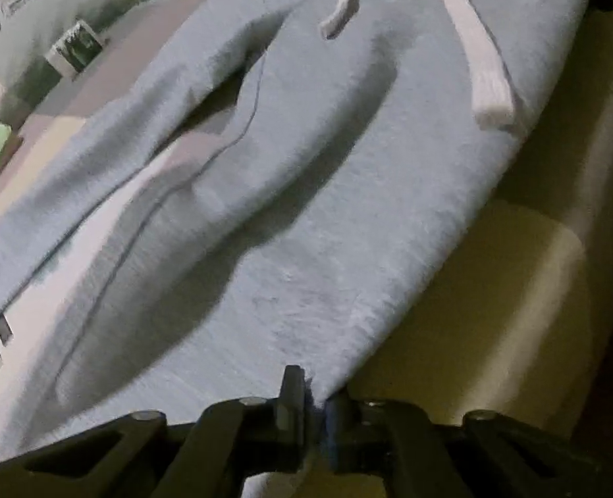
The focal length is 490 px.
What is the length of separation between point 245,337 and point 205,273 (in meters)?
0.043

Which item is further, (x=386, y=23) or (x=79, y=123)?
(x=79, y=123)

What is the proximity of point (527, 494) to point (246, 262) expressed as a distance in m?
0.186

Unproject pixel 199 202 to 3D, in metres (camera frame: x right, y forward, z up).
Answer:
(-0.051, 0.231, 0.023)

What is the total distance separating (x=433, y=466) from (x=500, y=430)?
2.1 centimetres

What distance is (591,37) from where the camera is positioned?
8.63 inches

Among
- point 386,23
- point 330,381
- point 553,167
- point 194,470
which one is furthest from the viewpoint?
point 386,23

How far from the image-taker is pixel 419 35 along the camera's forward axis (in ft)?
0.884

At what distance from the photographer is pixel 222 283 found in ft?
0.774

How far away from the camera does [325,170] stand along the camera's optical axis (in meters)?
0.247

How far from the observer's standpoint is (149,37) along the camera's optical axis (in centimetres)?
58.3

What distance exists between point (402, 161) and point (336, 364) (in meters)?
0.120

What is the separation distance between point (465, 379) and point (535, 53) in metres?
0.130

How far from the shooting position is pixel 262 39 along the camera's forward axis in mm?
353

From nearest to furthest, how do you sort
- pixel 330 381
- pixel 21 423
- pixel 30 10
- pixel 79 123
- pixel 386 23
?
pixel 330 381 < pixel 21 423 < pixel 386 23 < pixel 79 123 < pixel 30 10

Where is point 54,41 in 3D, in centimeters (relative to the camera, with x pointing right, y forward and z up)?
(-43.4, 71.1, 36.1)

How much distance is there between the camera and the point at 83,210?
381 millimetres

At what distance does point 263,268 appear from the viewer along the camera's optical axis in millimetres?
228

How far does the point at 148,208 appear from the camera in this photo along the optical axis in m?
0.228

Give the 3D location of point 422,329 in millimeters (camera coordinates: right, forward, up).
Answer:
(44, 181, -30)

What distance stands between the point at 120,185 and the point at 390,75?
23.3 cm

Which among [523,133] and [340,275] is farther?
[340,275]

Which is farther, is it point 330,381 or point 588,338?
point 588,338
